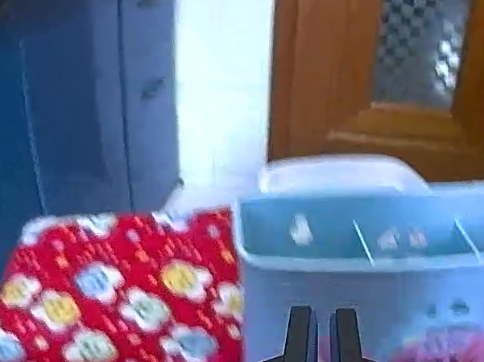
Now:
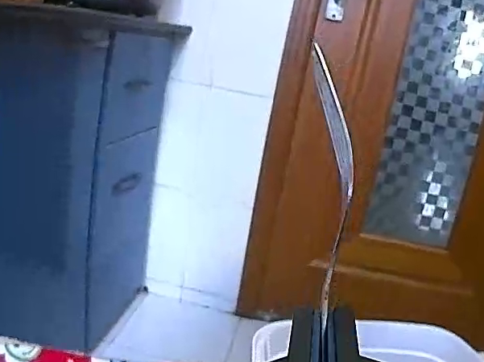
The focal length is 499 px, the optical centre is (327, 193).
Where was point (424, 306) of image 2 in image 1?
[435, 165]
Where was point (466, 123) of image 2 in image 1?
out of view
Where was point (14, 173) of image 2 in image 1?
[57, 99]
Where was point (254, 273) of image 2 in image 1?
[277, 151]
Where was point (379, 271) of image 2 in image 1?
[391, 137]
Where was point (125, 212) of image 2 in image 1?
[154, 115]
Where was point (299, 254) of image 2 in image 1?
[316, 129]
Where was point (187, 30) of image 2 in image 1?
out of view
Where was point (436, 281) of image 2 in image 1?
[445, 141]
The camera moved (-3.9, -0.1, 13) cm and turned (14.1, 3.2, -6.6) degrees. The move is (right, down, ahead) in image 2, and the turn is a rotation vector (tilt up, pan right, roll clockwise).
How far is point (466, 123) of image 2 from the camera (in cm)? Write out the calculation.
Match in image 1: out of view, so can't triangulate
Estimated depth: about 130.3 cm
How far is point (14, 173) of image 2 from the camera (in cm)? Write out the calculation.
Match in image 1: (57, 99)
Lens distortion: too large to triangulate
Estimated depth: about 62.9 cm
